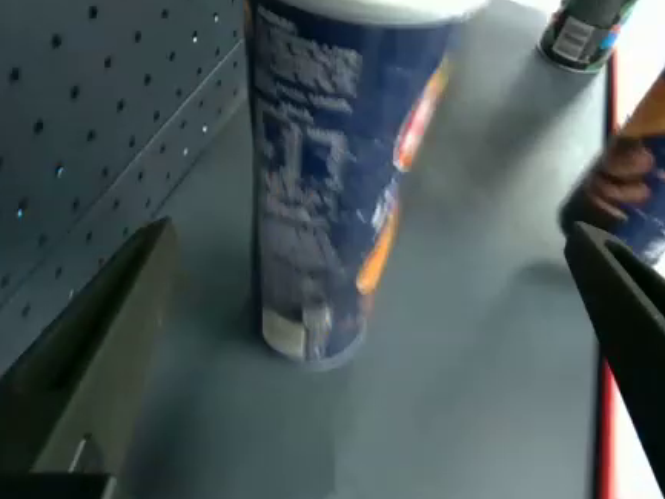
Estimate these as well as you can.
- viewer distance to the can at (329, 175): 16.0 centimetres
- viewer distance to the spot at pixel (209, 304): 28.5 centimetres
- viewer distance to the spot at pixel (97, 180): 26.0 centimetres
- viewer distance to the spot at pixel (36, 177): 22.2 centimetres
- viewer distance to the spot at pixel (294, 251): 19.3 centimetres
